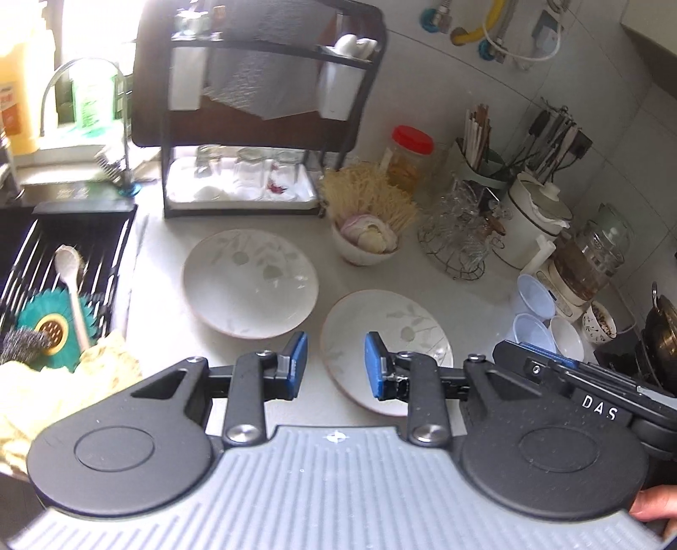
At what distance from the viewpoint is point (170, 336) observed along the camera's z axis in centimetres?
35.4

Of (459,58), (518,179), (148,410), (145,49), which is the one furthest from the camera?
(518,179)

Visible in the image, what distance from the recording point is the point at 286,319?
423 millimetres

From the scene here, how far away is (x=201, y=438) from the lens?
56mm

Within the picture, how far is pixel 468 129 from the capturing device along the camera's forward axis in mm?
616

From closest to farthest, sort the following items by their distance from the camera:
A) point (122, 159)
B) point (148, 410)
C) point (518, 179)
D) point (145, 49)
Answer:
point (148, 410) → point (145, 49) → point (122, 159) → point (518, 179)

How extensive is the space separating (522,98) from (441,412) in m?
0.869

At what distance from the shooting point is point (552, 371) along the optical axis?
141mm

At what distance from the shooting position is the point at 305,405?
35.4cm

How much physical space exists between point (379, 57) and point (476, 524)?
489 millimetres

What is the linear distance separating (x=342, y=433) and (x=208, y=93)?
1.443 feet

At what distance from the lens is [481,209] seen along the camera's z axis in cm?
58.7

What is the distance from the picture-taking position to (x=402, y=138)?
0.603 metres

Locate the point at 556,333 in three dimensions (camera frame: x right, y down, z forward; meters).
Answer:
(0.472, 0.142, 0.564)

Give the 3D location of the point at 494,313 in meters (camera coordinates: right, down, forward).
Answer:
(0.308, 0.090, 0.573)

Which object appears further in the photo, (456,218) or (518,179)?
(518,179)

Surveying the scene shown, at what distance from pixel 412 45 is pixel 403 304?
1.624 feet

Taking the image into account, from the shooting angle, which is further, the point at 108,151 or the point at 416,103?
the point at 416,103

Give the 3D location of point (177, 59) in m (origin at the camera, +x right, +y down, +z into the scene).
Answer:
(-0.201, -0.259, 0.299)

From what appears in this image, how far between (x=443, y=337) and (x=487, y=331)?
155mm

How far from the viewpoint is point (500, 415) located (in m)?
0.063

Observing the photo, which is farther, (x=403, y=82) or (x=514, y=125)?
(x=514, y=125)

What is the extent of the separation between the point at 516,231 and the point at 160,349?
0.728m
